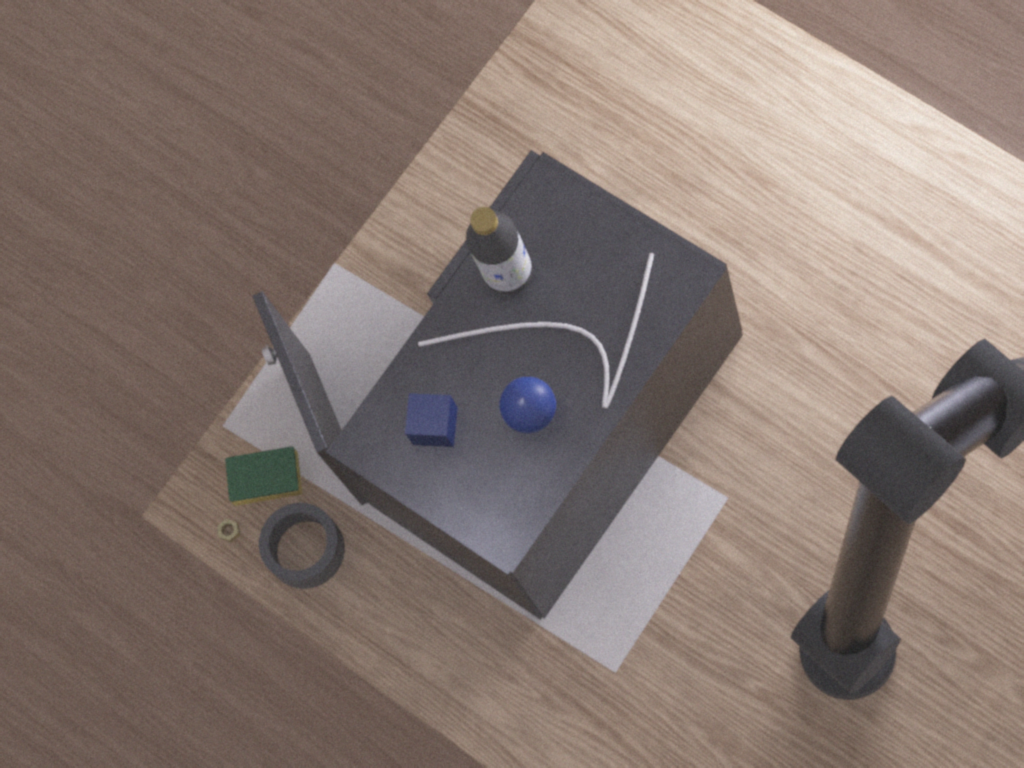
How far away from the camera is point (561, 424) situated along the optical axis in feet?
10.27

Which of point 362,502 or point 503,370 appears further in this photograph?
point 362,502

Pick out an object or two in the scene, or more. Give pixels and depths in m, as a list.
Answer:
- sponge [263,476]: 3.420 m
- nut [233,535]: 3.418 m

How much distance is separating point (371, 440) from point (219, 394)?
1.04 meters

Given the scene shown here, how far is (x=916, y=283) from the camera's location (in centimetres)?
338.7

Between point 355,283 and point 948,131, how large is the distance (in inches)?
31.63

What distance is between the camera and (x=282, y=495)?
3423mm

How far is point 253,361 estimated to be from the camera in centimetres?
416.4

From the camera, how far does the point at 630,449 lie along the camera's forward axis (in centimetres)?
323.6

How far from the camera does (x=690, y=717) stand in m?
3.27

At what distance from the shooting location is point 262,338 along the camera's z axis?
4173 mm

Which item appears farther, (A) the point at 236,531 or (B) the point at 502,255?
(A) the point at 236,531

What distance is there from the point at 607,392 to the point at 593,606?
33.6 cm

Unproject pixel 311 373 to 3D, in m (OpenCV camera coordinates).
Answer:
(-0.257, -0.013, 3.387)

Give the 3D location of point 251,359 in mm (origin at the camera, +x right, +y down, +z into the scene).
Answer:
(-411, -39, 4166)

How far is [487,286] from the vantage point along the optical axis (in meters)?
3.20

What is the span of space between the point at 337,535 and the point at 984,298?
878 millimetres
